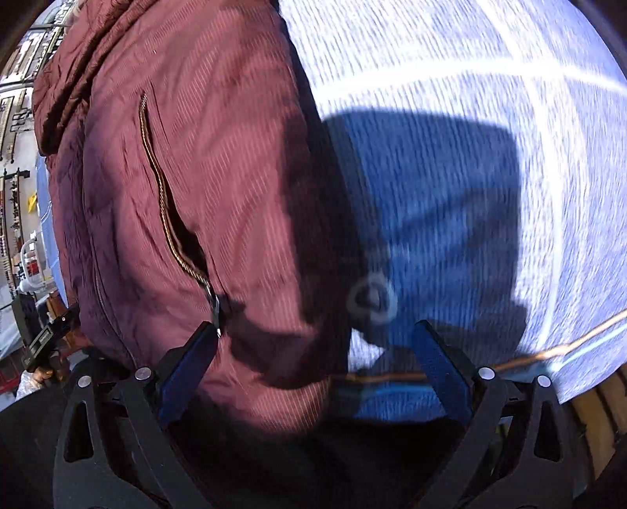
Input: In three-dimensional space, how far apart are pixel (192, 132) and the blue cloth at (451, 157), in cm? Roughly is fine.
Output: 12 centimetres
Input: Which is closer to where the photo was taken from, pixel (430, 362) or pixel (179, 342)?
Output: Pixel (430, 362)
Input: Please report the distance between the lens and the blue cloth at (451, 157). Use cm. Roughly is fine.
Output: 8 centimetres
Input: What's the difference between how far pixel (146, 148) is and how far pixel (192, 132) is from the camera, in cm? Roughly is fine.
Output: 2 centimetres
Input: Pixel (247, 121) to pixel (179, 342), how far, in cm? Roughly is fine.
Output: 15 centimetres
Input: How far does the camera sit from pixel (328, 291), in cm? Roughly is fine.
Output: 10 centimetres
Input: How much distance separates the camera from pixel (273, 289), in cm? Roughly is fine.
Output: 9 centimetres
